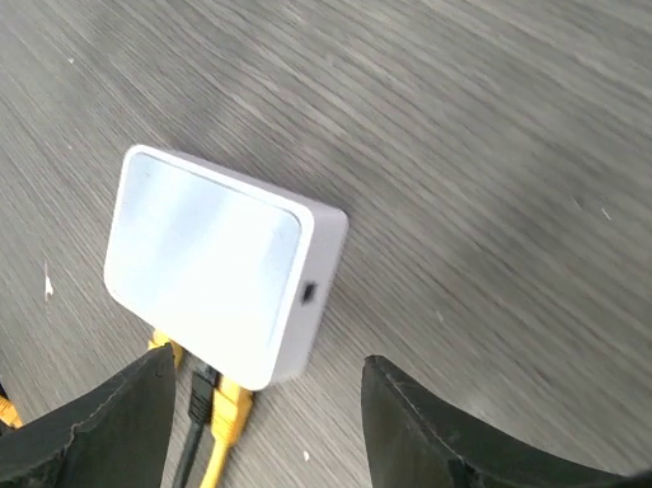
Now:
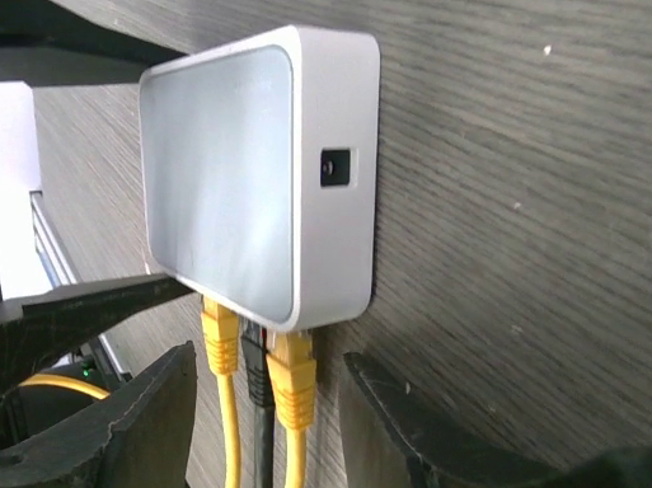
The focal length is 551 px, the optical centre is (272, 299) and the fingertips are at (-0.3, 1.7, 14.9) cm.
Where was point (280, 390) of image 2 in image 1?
[222, 417]
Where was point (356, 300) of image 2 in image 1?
[296, 373]
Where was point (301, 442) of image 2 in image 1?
[226, 453]
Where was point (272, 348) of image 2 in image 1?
[223, 388]
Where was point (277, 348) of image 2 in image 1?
[227, 389]
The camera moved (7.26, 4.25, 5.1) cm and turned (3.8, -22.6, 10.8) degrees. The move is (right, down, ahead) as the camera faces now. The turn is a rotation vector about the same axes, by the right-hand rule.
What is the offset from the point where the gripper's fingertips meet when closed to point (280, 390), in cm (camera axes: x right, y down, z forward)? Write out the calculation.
Match in image 1: (222, 417)
Lens distortion: small
Corrected for the turn = (222, 417) rotated by (-3.8, 22.6, -10.8) degrees = (474, 450)
Shift in x = 474 - 280 = 194 px
Pixels from centre = 474 - 272 = 202 px
Depth = (focal length * move right - pixels from centre * move ahead) / shift = (551 * 7.26 - 202 * 5.1) / 194 = (4000.26 - 1030.2) / 194 = 2970.06 / 194 = 15.3 cm
Right of the camera = (x - centre x) * depth / focal length = (280 - 272) * 15.3 / 551 = 0.2 cm
Down from the camera = (y - centre y) * depth / focal length = (390 - 299) * 15.3 / 551 = 2.5 cm
Offset = (right, down, depth) - fingertips = (0.2, 2.5, 15.3) - (-0.3, 1.7, 14.9) = (0.5, 0.8, 0.4) cm
Between the fingers? yes
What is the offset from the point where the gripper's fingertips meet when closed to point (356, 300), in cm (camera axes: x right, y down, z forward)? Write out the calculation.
Match in image 1: (296, 373)
Lens distortion: small
Corrected for the turn = (296, 373) rotated by (-3.8, 22.6, -10.8) degrees = (550, 392)
Shift in x = 550 - 356 = 194 px
Pixels from centre = 550 - 272 = 278 px
Depth = (focal length * move right - pixels from centre * move ahead) / shift = (551 * 7.26 - 278 * 5.1) / 194 = (4000.26 - 1417.8) / 194 = 2582.46 / 194 = 13.3 cm
Right of the camera = (x - centre x) * depth / focal length = (356 - 272) * 13.3 / 551 = 2.0 cm
Down from the camera = (y - centre y) * depth / focal length = (300 - 299) * 13.3 / 551 = 0.0 cm
Offset = (right, down, depth) - fingertips = (2.0, 0.0, 13.3) - (-0.3, 1.7, 14.9) = (2.3, -1.7, -1.6) cm
Between the fingers? no
